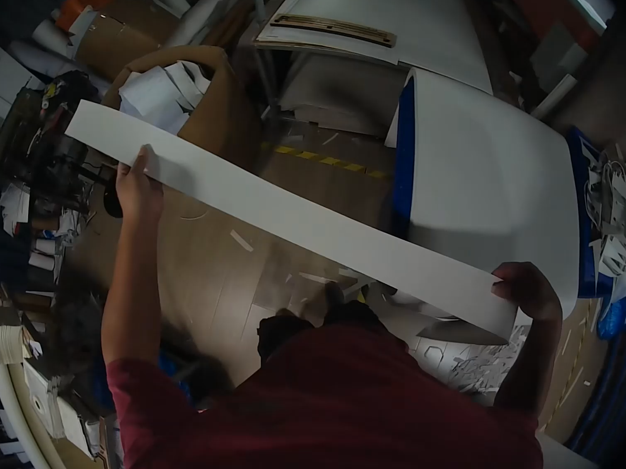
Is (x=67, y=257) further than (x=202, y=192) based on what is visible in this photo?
Yes

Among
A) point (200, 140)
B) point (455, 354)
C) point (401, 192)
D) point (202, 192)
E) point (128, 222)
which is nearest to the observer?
point (128, 222)

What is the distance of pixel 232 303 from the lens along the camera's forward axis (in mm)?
1405

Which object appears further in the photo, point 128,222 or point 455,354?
point 455,354

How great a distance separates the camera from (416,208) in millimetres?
493

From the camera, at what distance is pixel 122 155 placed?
1.049ft

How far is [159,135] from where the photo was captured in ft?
1.102

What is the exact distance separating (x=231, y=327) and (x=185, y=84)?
1381 mm

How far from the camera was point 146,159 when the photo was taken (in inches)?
13.05

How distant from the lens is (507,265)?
0.294 metres

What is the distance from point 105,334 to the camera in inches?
9.95

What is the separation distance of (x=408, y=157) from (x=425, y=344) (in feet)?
4.187

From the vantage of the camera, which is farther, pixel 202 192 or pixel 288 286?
pixel 288 286

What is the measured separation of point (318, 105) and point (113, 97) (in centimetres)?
116.2

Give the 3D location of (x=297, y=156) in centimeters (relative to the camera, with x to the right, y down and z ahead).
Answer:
(-9.1, -48.5, 153.2)

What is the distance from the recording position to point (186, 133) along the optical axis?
781 millimetres

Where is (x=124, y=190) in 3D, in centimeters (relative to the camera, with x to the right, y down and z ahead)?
(-27.8, -6.4, 29.7)

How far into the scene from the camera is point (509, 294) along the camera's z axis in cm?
28.3

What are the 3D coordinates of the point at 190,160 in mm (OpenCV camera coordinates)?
(-193, -118, 357)

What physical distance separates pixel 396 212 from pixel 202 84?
105.5 cm

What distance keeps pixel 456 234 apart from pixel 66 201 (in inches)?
109.02

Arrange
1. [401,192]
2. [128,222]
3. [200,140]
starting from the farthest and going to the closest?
[200,140]
[401,192]
[128,222]

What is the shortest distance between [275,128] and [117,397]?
1.582m
